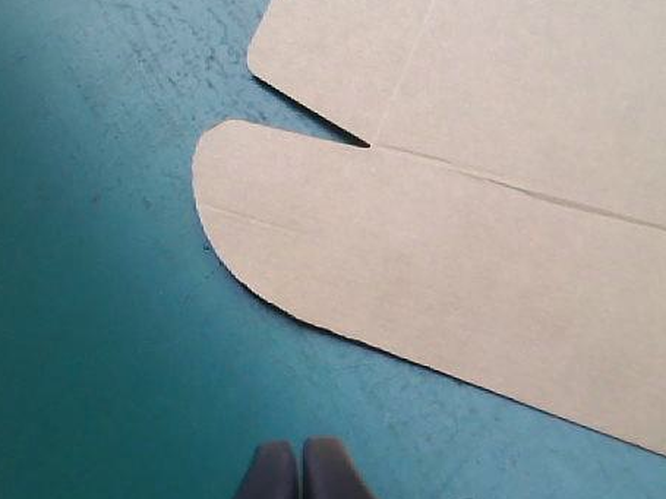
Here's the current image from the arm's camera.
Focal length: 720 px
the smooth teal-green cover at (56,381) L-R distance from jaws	Left: 12.2 centimetres
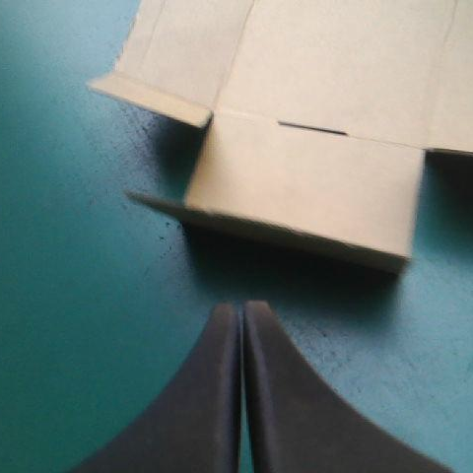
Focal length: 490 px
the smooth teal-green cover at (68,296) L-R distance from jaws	Left: 13.1 centimetres
